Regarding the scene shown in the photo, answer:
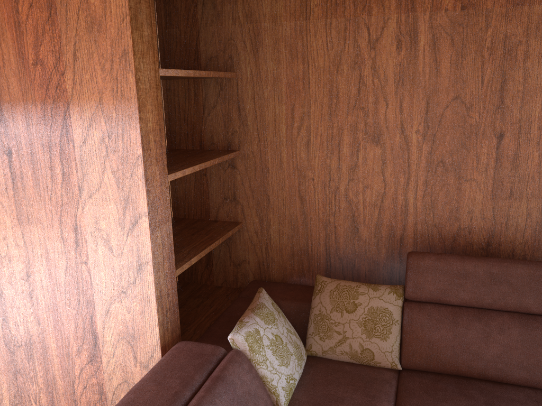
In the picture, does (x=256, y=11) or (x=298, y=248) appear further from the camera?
(x=298, y=248)

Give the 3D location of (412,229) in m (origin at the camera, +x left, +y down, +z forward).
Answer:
(-0.62, 0.11, 2.20)

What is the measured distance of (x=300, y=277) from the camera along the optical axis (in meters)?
2.44

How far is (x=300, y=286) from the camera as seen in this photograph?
240 centimetres

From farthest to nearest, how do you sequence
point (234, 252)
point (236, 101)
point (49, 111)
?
point (234, 252) > point (236, 101) > point (49, 111)

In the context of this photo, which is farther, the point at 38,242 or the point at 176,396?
the point at 38,242

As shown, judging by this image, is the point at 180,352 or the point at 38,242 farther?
the point at 38,242

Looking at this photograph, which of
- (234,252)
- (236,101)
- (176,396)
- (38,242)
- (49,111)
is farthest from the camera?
(234,252)

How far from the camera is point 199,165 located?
196cm

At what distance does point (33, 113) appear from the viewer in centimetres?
167

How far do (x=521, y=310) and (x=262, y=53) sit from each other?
5.22 ft

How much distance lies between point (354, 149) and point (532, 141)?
2.43 feet

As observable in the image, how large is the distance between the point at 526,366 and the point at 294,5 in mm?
1794

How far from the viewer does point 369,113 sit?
6.99 feet

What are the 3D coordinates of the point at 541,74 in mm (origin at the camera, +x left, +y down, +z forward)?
(-1057, -528, 1890)

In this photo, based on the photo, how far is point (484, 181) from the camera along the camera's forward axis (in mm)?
2051

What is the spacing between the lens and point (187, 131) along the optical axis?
7.99 feet

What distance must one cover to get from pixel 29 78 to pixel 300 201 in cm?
127

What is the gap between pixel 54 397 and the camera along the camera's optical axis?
1993 mm

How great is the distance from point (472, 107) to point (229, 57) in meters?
1.14

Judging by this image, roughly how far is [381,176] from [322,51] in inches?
24.9

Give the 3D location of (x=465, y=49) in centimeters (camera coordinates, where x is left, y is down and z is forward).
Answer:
(-78, -65, 195)

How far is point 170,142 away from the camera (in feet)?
8.13
